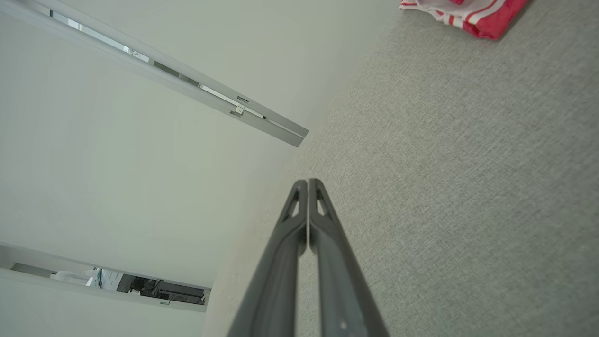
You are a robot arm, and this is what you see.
Depth reading at the spot at pixel (441, 135), in mm? Use a full sentence. The z-distance from the camera to the spot at pixel (441, 135) is 178 mm.
What's the z-distance of the spot at pixel (260, 13) from the camera, in mm? Use a full sentence. In this image, the depth of the spot at pixel (260, 13) is roughly 596 mm.
Measured from the camera, is the spot at pixel (75, 253) farther than the spot at pixel (117, 53)? yes
Looking at this photo, what's the depth of the spot at pixel (521, 305), in mm? Use a full sentence. From the lens, the spot at pixel (521, 305) is about 108 mm away.
So how far away from us is the spot at pixel (388, 193) in this picture, in mm? Use a full sentence. In camera coordinates, the spot at pixel (388, 193) has a depth of 202 mm.
